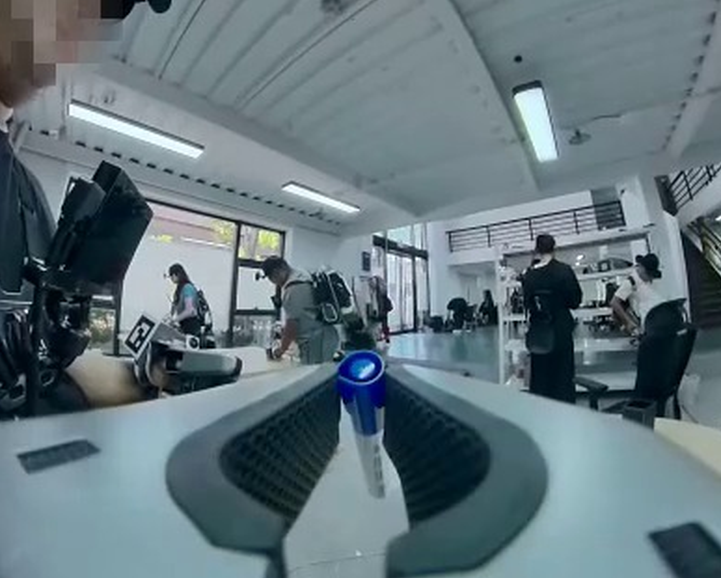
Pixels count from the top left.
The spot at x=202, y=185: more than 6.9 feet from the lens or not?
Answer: Yes.
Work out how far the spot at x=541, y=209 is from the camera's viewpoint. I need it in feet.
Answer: 21.0 feet.
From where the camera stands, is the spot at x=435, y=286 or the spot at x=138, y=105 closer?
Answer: The spot at x=138, y=105.
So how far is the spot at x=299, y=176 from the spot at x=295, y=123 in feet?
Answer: 3.7 feet.
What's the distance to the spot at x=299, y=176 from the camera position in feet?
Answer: 11.2 feet.
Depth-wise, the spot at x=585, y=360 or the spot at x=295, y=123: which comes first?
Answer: The spot at x=295, y=123.
